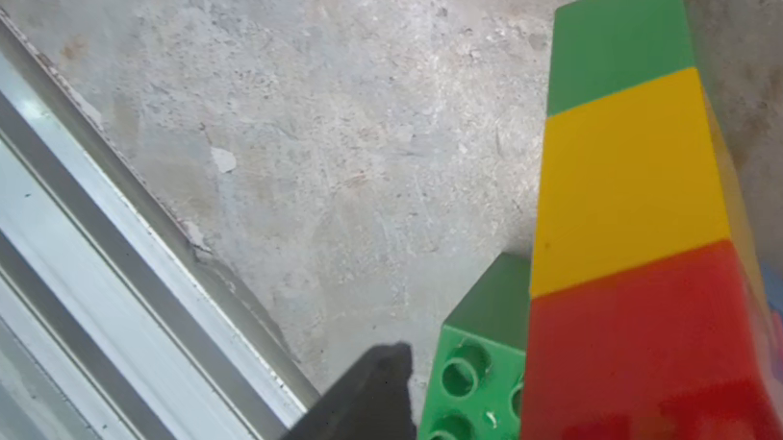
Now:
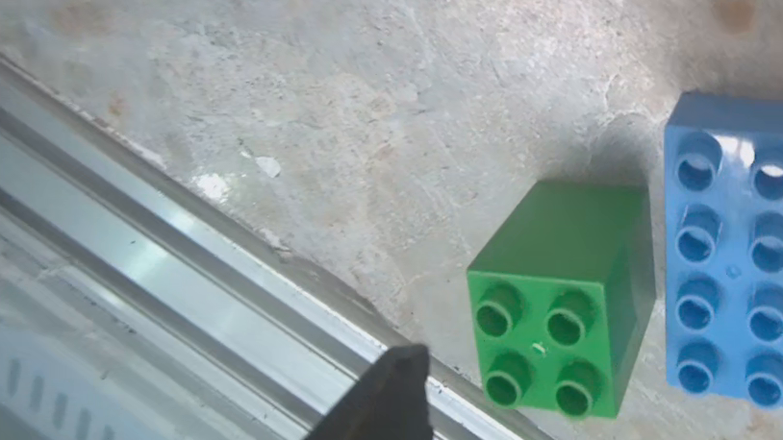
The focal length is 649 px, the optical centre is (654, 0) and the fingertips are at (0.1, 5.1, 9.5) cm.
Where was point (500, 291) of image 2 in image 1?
[471, 352]
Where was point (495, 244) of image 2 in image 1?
[469, 303]
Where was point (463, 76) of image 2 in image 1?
[464, 133]
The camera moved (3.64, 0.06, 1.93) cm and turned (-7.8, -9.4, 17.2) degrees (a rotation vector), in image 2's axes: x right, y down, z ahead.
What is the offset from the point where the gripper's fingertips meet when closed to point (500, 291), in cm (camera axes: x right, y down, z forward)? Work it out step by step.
Match in image 1: (471, 352)
Lens distortion: small
With the camera's turn undone = (471, 352) rotated by (7.8, 9.4, -17.2) degrees = (678, 260)
Shift in x = 678 − 500 = 178 px
Pixels from centre = 678 − 654 = 24 px
Depth = (focal length × move right − pixels from centre × move ahead) ÷ shift = (649 × 3.64 − 24 × 1.93) ÷ 178 = (2362.36 − 46.32) ÷ 178 = 2316.04 ÷ 178 = 13.0 cm
Right of the camera ≈ -3.1 cm
Down from the camera ≈ 5.4 cm
Offset = (right, down, depth) − fingertips = (-3.1, 5.4, 13.0) − (0.1, 5.1, 9.5) = (-3.2, 0.3, 3.5) cm
Would the fingertips close on that exact spot? no
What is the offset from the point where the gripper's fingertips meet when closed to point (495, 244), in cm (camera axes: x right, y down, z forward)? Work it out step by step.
Match in image 1: (469, 303)
Lens distortion: small
With the camera's turn undone = (469, 303) rotated by (7.8, 9.4, -17.2) degrees = (662, 219)
Shift in x = 662 − 495 = 167 px
Pixels from centre = 662 − 654 = 8 px
Depth = (focal length × move right − pixels from centre × move ahead) ÷ shift = (649 × 3.64 − 8 × 1.93) ÷ 167 = (2362.36 − 15.44) ÷ 167 = 2346.92 ÷ 167 = 14.1 cm
Right of the camera ≈ -3.4 cm
Down from the camera ≈ 4.9 cm
Offset = (right, down, depth) − fingertips = (-3.4, 4.9, 14.1) − (0.1, 5.1, 9.5) = (-3.5, -0.2, 4.6) cm
Would the fingertips close on that exact spot? no
